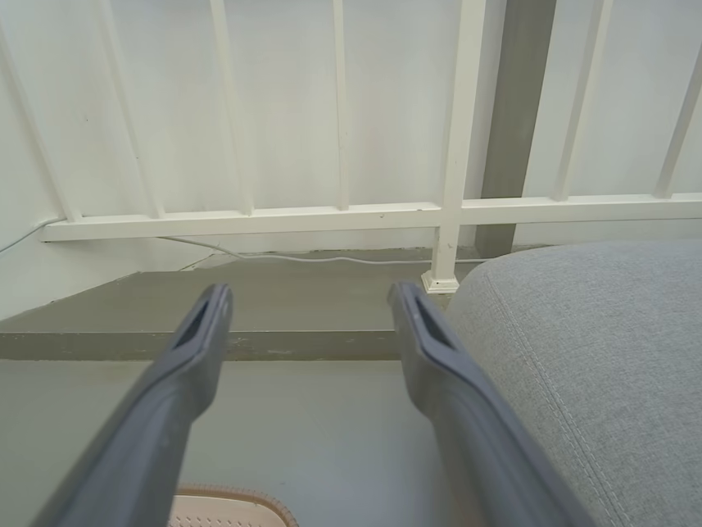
Depth to the spot at pixel column 147, row 252, please. I need it in cm. Round it. Return JSON. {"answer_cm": 95}
Depth estimate for the spot at pixel column 240, row 502, please. I need it in cm. Round it. Return JSON. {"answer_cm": 41}
If you stretched a string from the spot at pixel column 240, row 502 straight to the spot at pixel column 160, row 67, how long would it be (cm)? Round it. Return JSON. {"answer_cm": 86}
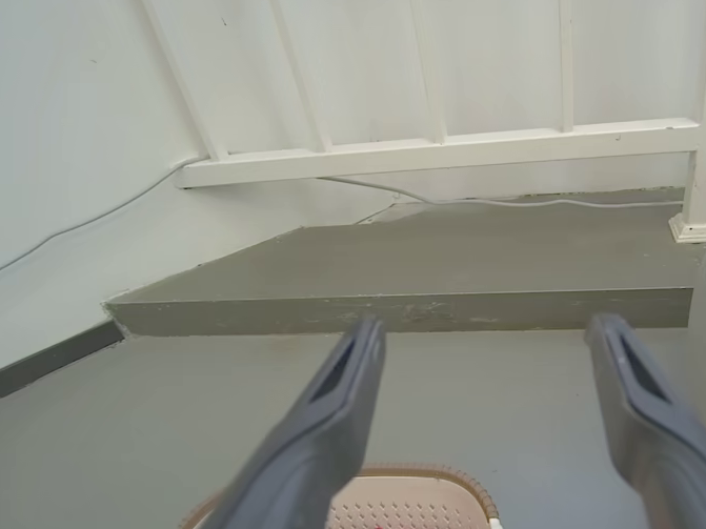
Depth to the spot at pixel column 195, row 345, please. I need it in cm. Round it. Return JSON. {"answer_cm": 94}
Depth estimate for the spot at pixel column 208, row 260, please. I need it in cm. Round it. Return JSON. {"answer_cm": 104}
If you stretched a string from the spot at pixel column 573, row 428 straight to the spot at pixel column 286, row 320, how long would it be (cm)? Round it. Return JSON. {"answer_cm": 49}
